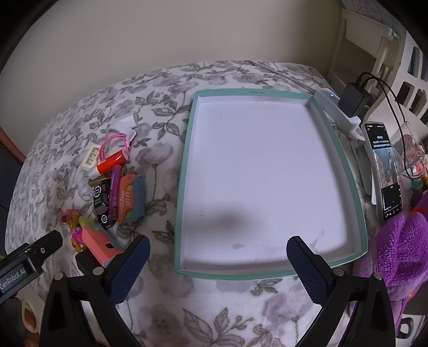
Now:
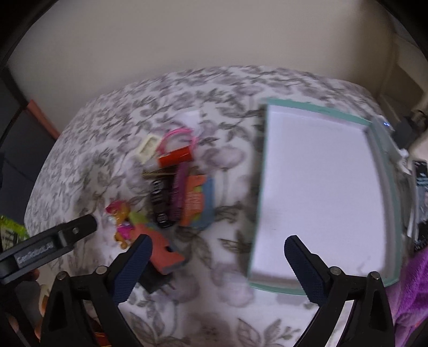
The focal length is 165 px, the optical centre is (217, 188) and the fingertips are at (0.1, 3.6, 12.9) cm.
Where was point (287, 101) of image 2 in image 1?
[218, 90]
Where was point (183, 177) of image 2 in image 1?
[117, 179]
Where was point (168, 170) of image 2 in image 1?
[107, 174]
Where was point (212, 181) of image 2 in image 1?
[144, 178]
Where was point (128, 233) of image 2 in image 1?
[80, 237]
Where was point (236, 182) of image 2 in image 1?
[164, 176]
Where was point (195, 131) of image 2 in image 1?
[129, 135]
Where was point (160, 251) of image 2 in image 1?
[102, 248]
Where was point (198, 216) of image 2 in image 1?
[130, 212]
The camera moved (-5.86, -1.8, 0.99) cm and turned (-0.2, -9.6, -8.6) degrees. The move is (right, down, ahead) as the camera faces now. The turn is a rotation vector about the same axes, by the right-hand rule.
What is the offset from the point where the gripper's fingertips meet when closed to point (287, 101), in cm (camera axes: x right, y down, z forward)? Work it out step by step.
In image 1: (218, 90)
Lens distortion: too large to triangulate
Depth ≈ 24.6 cm
Right of the camera ≈ 12.7 cm
Down from the camera ≈ -15.5 cm
From the fingertips = (right, down, depth) - fingertips = (12.7, -15.5, 24.6) - (0.1, 3.6, 12.9) = (12.6, -19.1, 11.7) cm
Between the fingers? no
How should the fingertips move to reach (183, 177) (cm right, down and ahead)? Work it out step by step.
In image 1: (117, 179)
Lens distortion: too large to triangulate
Depth ≈ 21.3 cm
Right of the camera = (x - centre x) * depth / focal length = (183 - 217) * 21.3 / 165 = -4.4 cm
Down from the camera = (y - centre y) * depth / focal length = (177 - 188) * 21.3 / 165 = -1.4 cm
From the fingertips = (right, down, depth) - fingertips = (-4.4, -1.4, 21.3) - (0.1, 3.6, 12.9) = (-4.5, -5.0, 8.4) cm
Between the fingers? no
